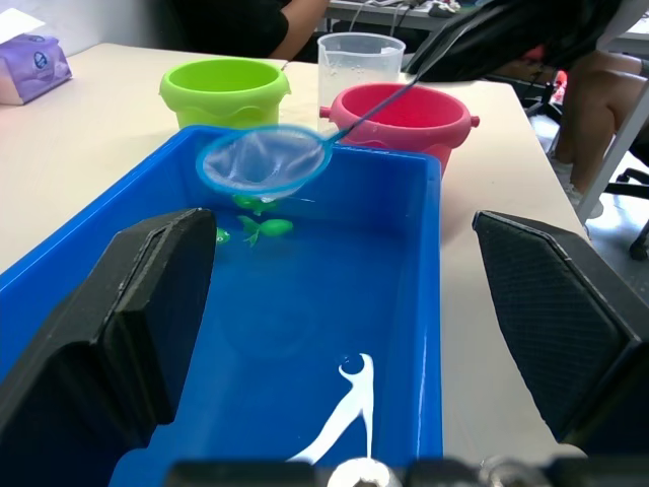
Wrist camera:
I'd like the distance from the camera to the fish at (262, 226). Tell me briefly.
The depth of the fish at (262, 226) is 31.9 cm.

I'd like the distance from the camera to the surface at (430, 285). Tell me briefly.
The depth of the surface at (430, 285) is 19.0 cm.

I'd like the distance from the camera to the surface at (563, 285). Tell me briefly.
The depth of the surface at (563, 285) is 6.7 cm.

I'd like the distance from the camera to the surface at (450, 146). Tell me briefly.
The depth of the surface at (450, 146) is 31.9 cm.

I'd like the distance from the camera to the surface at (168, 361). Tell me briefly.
The depth of the surface at (168, 361) is 6.7 cm.

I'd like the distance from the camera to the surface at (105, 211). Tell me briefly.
The depth of the surface at (105, 211) is 23.3 cm.

